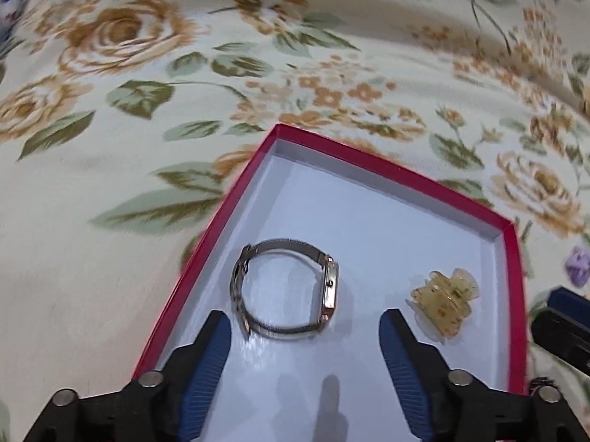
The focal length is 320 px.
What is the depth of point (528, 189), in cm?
28.3
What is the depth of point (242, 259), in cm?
17.9
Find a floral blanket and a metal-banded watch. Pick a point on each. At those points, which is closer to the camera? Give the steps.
Floral blanket: pixel (396, 18), depth ≈ 35.5 cm
Metal-banded watch: pixel (330, 267), depth ≈ 17.4 cm
Compare the depths: 17.4 < 35.5
Closer to the camera: metal-banded watch
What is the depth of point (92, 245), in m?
0.177
